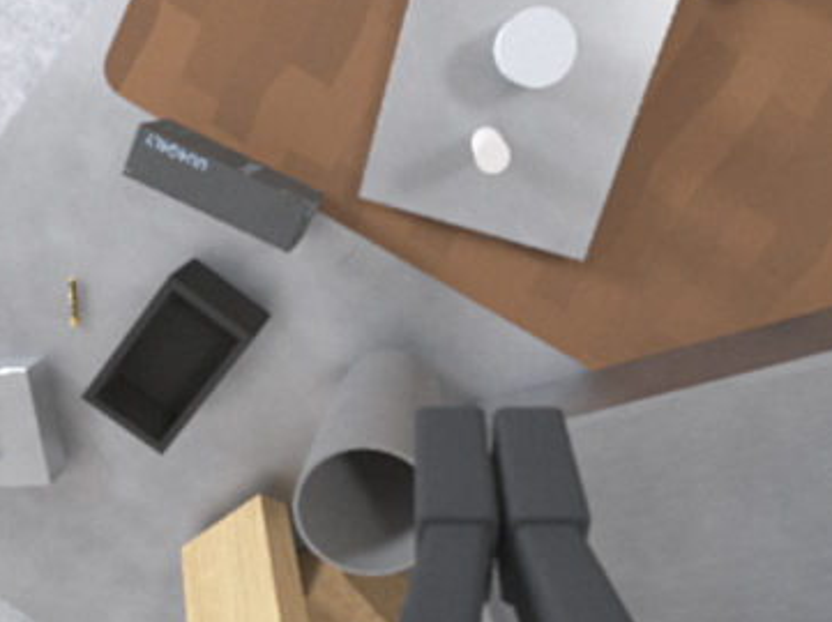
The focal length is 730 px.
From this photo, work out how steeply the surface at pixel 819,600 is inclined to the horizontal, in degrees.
0
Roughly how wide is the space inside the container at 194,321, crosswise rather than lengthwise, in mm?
37
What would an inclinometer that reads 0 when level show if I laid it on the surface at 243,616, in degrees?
57
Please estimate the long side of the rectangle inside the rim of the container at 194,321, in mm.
67
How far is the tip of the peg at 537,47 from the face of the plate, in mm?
31
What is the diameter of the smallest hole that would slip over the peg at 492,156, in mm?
12
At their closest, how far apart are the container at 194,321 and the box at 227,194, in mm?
33
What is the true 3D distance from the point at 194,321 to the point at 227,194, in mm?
79
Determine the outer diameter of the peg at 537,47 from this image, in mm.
28
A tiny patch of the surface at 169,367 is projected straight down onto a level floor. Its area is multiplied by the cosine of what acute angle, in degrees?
0
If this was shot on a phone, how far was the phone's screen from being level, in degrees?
19
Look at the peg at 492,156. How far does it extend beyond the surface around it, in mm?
50
